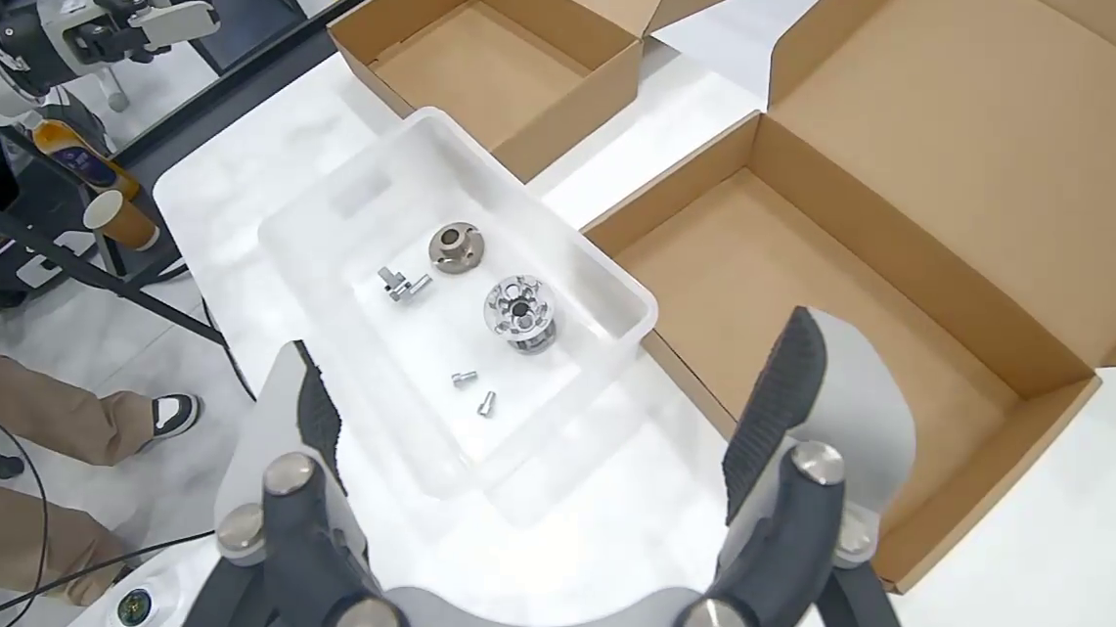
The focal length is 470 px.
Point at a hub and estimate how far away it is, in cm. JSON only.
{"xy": [456, 249], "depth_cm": 44.8}
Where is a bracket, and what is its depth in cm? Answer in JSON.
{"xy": [404, 286], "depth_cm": 44.5}
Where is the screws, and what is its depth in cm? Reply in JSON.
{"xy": [487, 405], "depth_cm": 39.9}
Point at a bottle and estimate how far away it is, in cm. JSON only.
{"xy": [78, 156], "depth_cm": 65.5}
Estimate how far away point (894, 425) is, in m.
0.08
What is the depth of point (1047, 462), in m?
0.33
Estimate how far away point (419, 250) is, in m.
0.47
